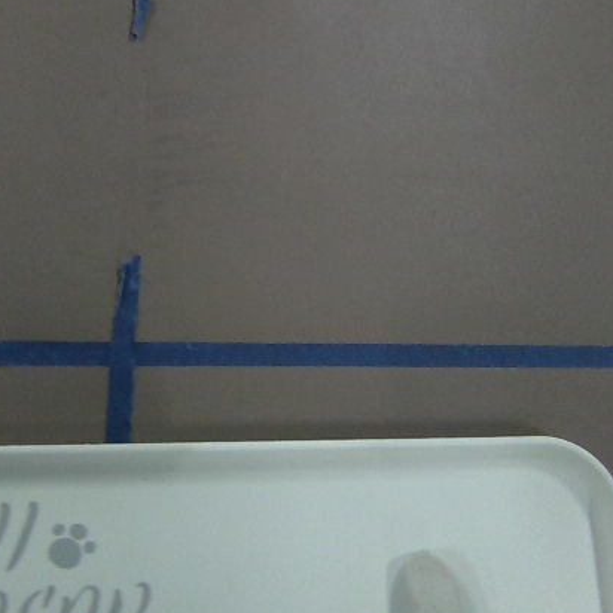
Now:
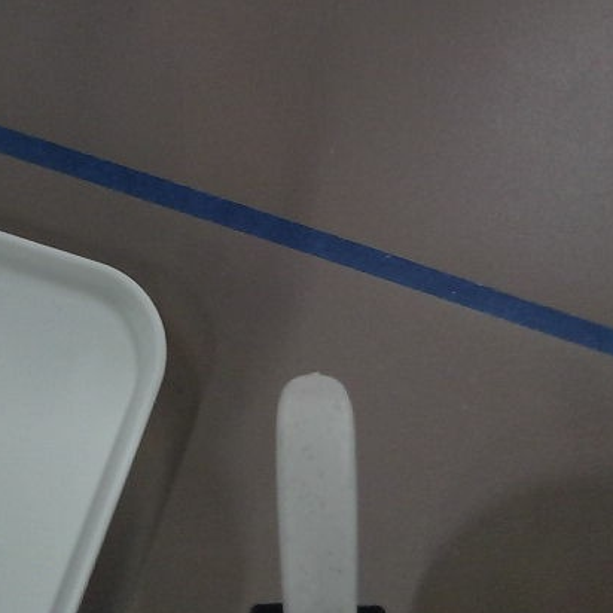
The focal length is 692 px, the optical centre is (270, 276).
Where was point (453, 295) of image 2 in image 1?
out of view
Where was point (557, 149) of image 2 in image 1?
out of view
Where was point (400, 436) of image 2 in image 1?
out of view
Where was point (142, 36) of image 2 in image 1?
[453, 229]
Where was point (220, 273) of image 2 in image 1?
[601, 406]
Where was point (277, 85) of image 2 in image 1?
[568, 236]
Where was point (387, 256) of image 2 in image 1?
out of view
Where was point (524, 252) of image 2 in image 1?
out of view
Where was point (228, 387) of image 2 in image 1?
out of view
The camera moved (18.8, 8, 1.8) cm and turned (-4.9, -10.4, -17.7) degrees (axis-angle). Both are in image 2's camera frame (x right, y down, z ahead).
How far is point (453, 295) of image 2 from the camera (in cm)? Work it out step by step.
Same point in image 1: out of view, so can't triangulate
Depth: about 25.4 cm
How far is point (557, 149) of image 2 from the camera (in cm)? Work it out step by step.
Same point in image 1: out of view, so can't triangulate
Depth: about 26.6 cm
